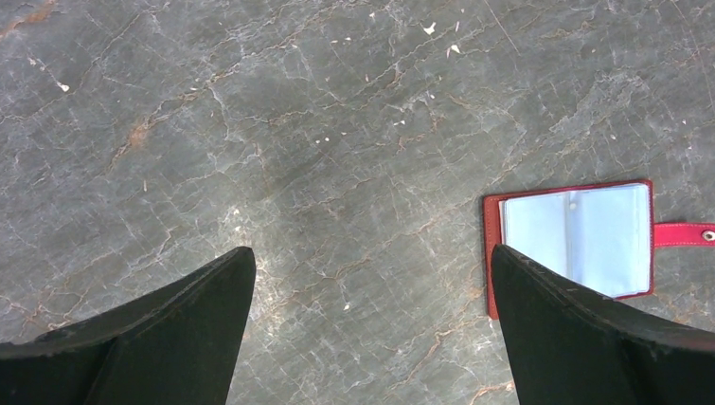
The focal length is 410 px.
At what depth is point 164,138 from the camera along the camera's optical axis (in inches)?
11.90

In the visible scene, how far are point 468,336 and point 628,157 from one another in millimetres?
209

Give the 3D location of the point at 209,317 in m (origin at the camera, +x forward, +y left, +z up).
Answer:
(0.110, 0.039, -0.030)

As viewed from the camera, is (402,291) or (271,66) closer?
(271,66)

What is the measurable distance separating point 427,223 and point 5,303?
31.2 centimetres

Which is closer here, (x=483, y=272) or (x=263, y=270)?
(x=263, y=270)

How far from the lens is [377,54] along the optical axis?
1.033 ft

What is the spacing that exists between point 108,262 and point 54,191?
6.1 centimetres

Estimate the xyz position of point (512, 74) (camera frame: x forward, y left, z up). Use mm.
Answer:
(328, -127, 104)

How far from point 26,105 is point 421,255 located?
0.304m

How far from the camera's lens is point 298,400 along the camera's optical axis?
328mm

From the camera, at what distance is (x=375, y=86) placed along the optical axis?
317 millimetres

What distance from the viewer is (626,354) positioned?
2.62 inches

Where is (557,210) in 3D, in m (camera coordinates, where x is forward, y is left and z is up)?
(0.332, -0.166, -0.006)

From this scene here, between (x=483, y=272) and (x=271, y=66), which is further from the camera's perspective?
(x=483, y=272)

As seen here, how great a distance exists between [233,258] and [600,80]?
0.344m

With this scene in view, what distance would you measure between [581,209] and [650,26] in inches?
6.70

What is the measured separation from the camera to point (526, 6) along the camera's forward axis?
12.82 inches

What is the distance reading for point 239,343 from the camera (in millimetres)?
134

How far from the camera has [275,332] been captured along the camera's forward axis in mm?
322

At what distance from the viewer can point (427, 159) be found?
325 millimetres
